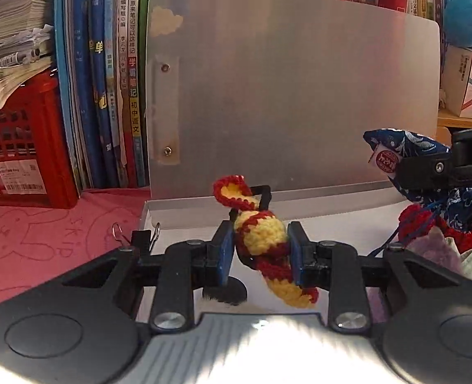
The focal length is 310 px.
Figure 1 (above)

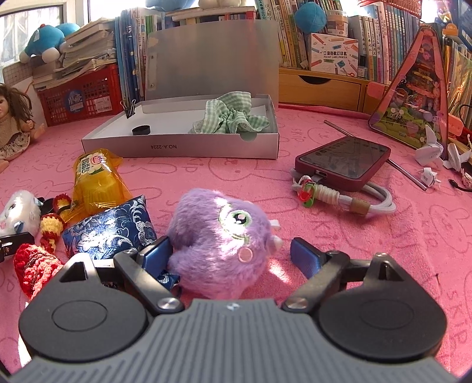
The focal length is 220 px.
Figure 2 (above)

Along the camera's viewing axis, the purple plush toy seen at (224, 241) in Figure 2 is twelve centimetres out.
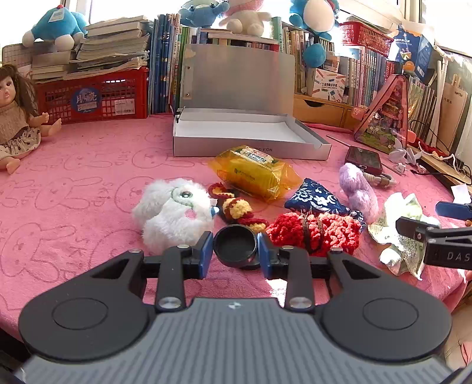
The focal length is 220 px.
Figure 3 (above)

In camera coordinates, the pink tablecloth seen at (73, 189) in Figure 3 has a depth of twenty-four centimetres.
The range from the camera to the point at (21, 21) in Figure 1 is nineteen centimetres.
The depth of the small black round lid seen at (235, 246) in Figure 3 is fifteen centimetres.
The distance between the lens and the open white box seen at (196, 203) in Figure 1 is twenty-seven centimetres.
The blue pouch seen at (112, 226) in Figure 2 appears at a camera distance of thirteen centimetres.
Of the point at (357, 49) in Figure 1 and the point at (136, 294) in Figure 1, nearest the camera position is the point at (136, 294) in Figure 1.
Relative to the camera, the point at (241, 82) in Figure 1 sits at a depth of twenty-seven centimetres.
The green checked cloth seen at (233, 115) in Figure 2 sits thirty centimetres from the camera.
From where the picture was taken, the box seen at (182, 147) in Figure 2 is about twenty-seven centimetres away.
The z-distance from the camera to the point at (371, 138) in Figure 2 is thirty-four centimetres.
